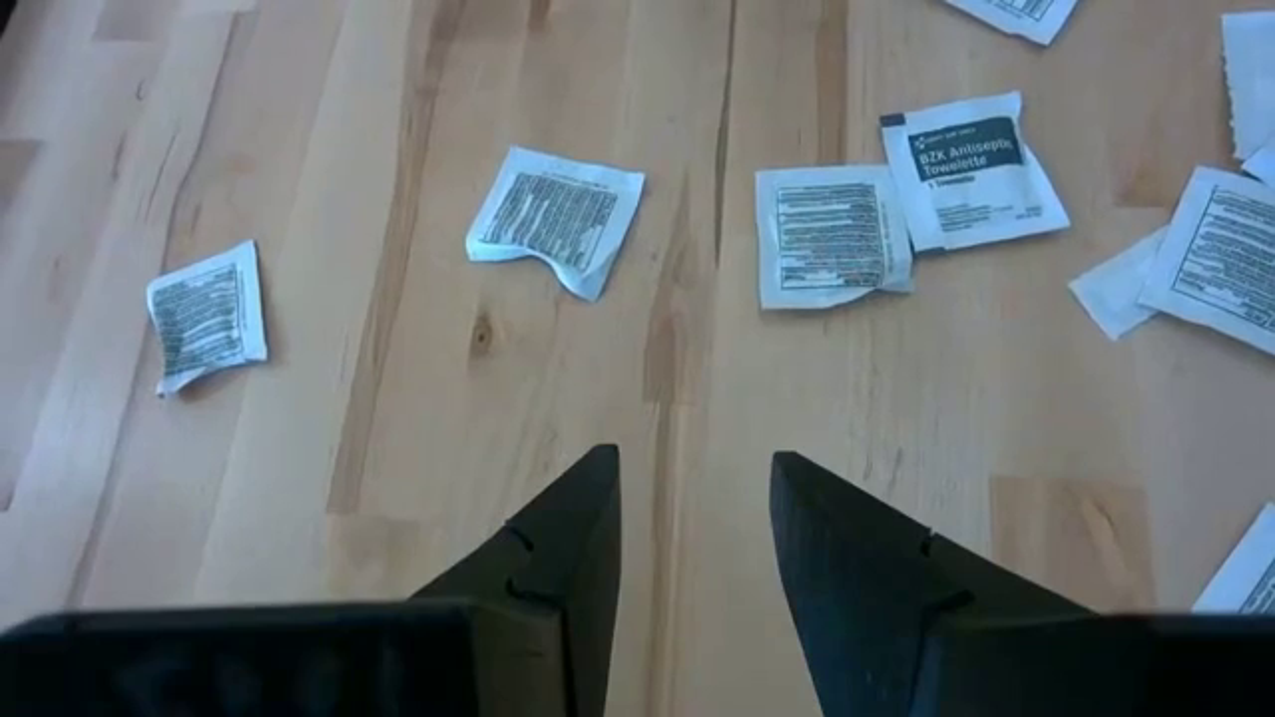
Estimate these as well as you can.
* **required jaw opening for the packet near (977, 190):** 0.047 meters.
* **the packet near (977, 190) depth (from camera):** 0.219 meters.
